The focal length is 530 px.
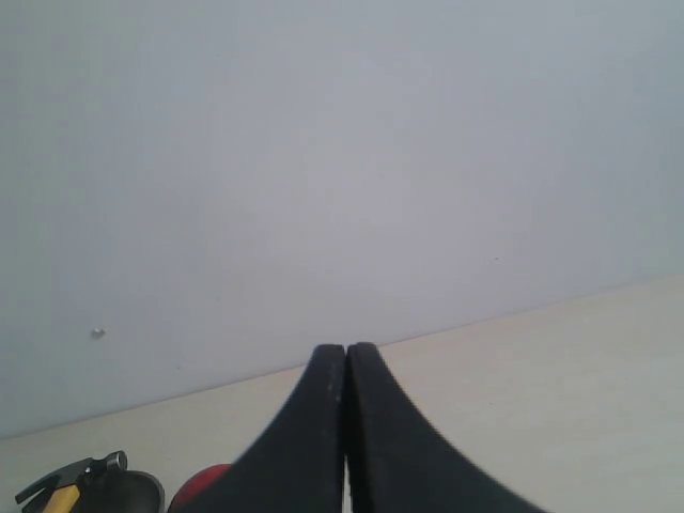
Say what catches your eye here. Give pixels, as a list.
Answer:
- red button [201, 486]

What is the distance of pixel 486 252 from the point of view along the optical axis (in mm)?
604

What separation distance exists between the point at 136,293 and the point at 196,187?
0.150 meters

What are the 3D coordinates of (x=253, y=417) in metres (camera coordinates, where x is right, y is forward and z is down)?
(-0.097, 0.591, 0.204)

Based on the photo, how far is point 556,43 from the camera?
1.705 feet

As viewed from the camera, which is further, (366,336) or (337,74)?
(366,336)

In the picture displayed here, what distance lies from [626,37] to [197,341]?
1.860 ft

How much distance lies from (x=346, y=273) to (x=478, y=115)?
0.733 ft

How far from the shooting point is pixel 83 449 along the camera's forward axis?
62.4 centimetres

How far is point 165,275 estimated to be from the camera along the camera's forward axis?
60.2cm

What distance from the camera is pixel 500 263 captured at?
2.002 ft

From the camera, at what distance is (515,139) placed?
1.820ft

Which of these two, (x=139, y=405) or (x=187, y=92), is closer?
(x=187, y=92)

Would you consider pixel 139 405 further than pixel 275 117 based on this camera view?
Yes

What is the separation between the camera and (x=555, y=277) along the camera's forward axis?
0.619 m

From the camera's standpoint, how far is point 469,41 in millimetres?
516

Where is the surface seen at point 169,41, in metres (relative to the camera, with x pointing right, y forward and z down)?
(-0.163, 0.507, -0.185)

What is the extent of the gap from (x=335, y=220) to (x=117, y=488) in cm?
33.6
